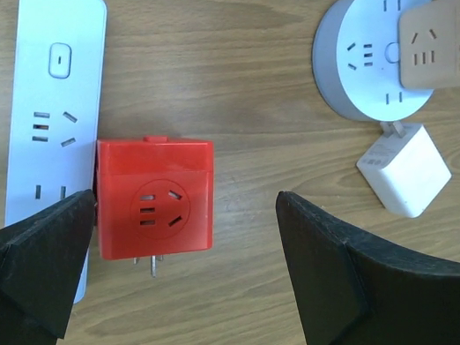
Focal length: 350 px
### To be centred horizontally in the shot, must the red cube socket move to the right or to the left?
Options: right | left
right

### The white power strip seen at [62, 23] right of hand?
Options: Yes | No
No

### For reaching the white power strip, does the red cube socket go up or down in the picture?
Options: up | down
up

### Left or right: which way does the white power strip travel to reach the plug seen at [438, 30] in this shot?
Options: left | right
right

### gripper goes 9 cm forward, fingertips short of the plug?
Options: No | Yes
Yes

